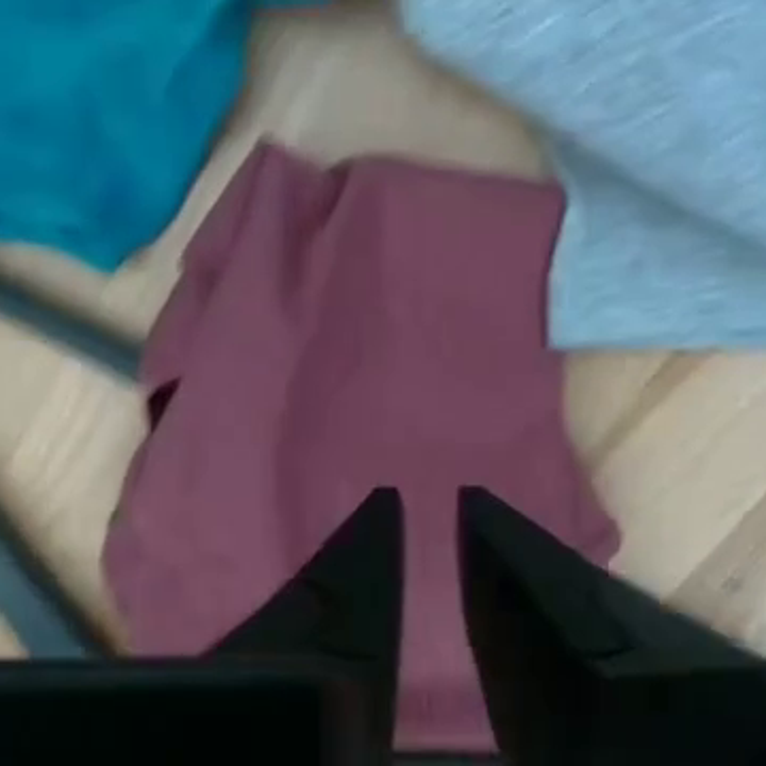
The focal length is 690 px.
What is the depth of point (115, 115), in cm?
17.0
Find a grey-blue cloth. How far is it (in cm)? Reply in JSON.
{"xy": [752, 120], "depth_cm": 15.2}
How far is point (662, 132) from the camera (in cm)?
15.7
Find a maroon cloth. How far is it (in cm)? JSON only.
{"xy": [345, 343], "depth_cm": 16.5}
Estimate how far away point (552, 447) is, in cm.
18.9
